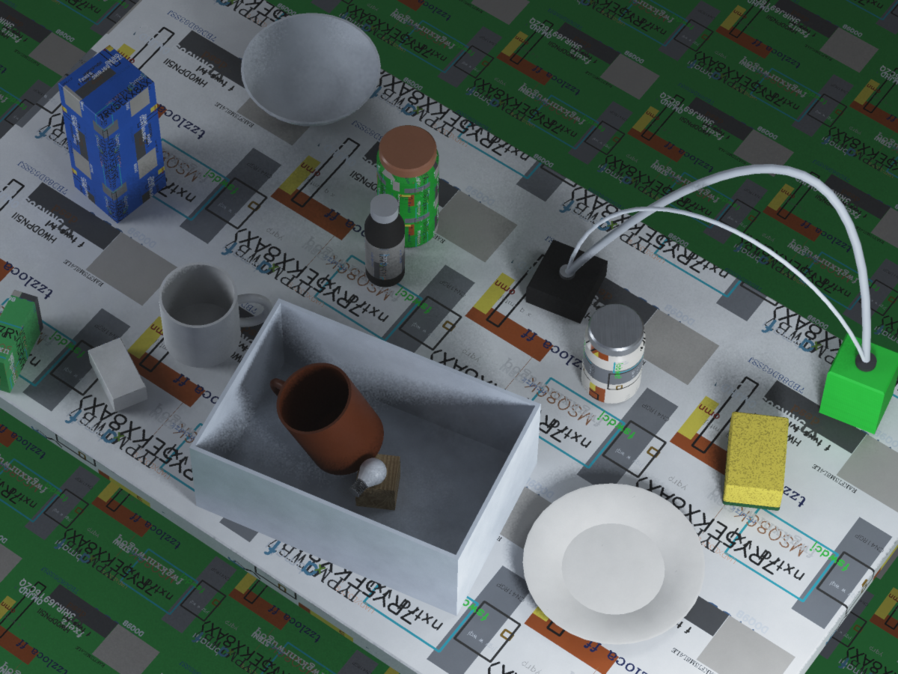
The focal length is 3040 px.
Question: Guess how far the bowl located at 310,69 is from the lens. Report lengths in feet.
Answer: Roughly 11.4 ft

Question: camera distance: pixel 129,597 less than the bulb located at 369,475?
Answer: No

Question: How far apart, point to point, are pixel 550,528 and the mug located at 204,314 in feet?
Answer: Roughly 1.5 ft

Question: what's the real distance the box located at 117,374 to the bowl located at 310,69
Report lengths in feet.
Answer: Roughly 1.5 ft

